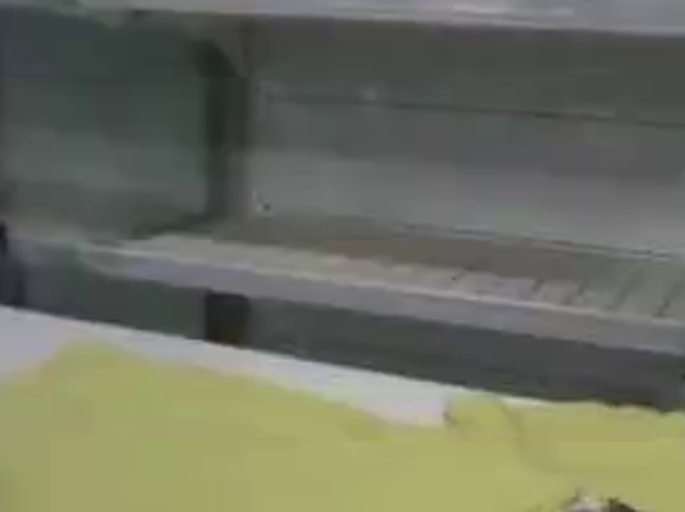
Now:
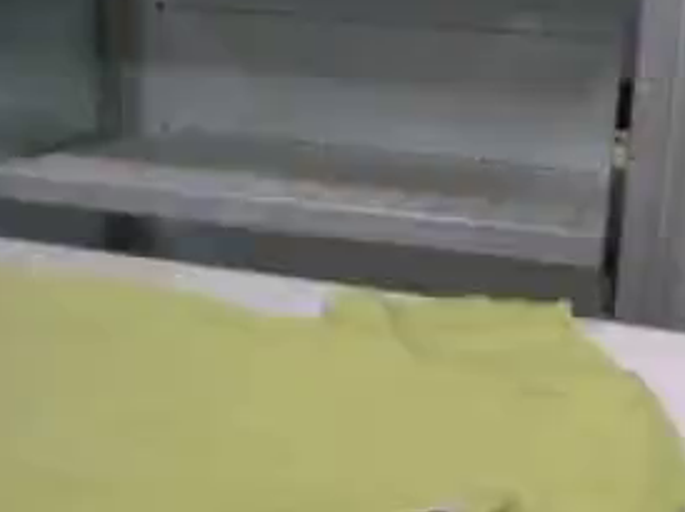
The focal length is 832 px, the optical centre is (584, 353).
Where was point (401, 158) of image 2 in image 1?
[491, 241]
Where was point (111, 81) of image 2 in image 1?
[220, 165]
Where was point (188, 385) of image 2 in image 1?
[324, 497]
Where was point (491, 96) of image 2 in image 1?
[580, 181]
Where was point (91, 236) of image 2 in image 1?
[196, 316]
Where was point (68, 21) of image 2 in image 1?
[187, 111]
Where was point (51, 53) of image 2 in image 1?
[170, 141]
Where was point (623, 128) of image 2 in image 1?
out of view
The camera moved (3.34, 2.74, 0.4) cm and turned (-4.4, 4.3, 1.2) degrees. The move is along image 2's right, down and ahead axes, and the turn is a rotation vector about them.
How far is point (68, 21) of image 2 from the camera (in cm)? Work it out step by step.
Match in image 1: (187, 111)
Lens distortion: too large to triangulate
Depth by eye ≈ 128.2 cm
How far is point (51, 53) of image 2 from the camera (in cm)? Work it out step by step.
Match in image 1: (170, 141)
Lens distortion: too large to triangulate
Depth by eye ≈ 125.9 cm
